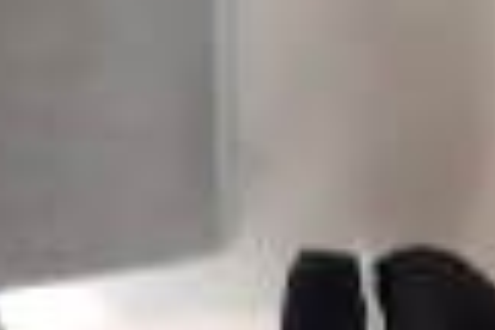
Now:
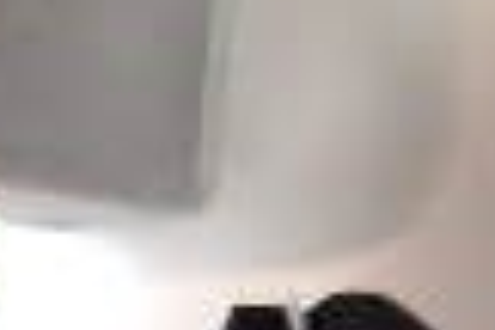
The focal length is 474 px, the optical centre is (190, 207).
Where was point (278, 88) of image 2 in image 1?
[289, 132]
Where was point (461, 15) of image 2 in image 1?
[481, 71]
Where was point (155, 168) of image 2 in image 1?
[172, 225]
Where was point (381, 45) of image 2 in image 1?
[398, 96]
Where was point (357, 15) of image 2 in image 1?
[372, 59]
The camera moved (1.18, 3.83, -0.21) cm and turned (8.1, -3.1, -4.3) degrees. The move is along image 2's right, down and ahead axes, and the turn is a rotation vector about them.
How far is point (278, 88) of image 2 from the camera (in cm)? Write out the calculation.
Same point in image 1: (289, 132)
Lens distortion: small
Without the rotation = (289, 132) rotated by (-8.1, 3.1, 4.3) degrees = (318, 208)
Disparity in y = 208 - 88 = 120 px
Pixels from centre = 208 - 207 = 1 px
Depth = (focal length * move down - pixels from centre * move ahead) / disparity = (474 * 3.83 - 1 * (-0.21)) / 120 = (1815.42 - (-0.21)) / 120 = 1815.63 / 120 = 15.1 cm
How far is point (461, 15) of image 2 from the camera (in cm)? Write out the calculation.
Same point in image 1: (481, 71)
Lens distortion: too large to triangulate
Depth ~ 11.4 cm
